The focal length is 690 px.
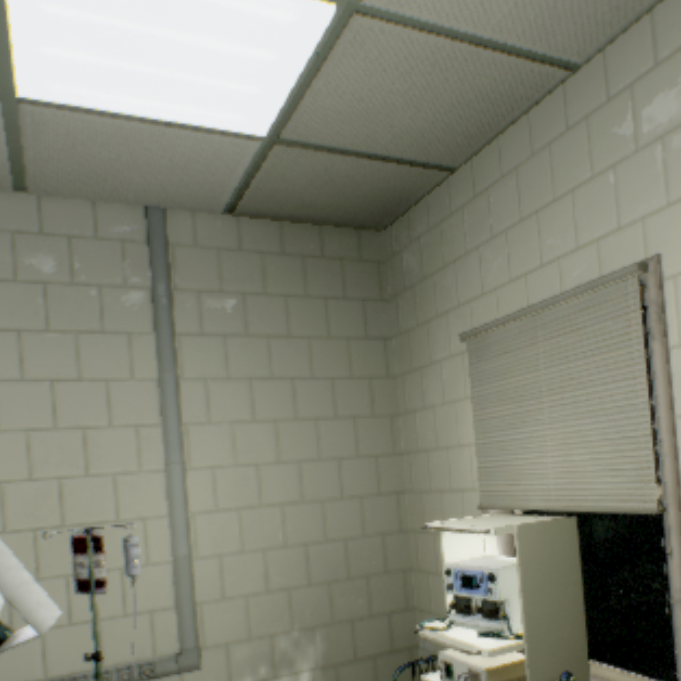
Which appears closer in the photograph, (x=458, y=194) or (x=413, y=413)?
(x=458, y=194)

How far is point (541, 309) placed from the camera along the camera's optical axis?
2973 mm

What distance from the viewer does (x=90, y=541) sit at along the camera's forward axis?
107 inches

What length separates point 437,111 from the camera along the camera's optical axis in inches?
126

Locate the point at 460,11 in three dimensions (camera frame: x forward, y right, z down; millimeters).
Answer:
(2552, 438, -1098)

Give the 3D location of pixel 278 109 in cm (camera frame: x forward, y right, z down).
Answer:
(319, -22, -93)

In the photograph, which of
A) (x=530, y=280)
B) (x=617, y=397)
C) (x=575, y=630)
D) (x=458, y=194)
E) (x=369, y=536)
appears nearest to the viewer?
(x=575, y=630)

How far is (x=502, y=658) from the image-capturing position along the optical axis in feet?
7.90

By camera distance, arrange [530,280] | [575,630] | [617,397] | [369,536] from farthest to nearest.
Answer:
[369,536] > [530,280] > [617,397] > [575,630]

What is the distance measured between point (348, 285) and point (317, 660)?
2313 mm

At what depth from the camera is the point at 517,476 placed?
3152 millimetres

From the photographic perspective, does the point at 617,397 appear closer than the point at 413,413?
Yes

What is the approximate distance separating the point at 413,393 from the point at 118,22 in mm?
2425

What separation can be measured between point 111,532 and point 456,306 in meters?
2.18

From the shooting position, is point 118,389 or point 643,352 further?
point 118,389

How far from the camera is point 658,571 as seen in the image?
2.49 m

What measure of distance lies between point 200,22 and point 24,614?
218cm

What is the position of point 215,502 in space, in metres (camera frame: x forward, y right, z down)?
(3.99, -0.68, 0.93)

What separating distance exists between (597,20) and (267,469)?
9.18 feet

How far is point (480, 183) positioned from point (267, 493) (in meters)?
2.09

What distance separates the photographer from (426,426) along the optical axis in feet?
13.5

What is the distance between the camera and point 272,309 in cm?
434

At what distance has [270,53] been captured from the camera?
2.80 meters
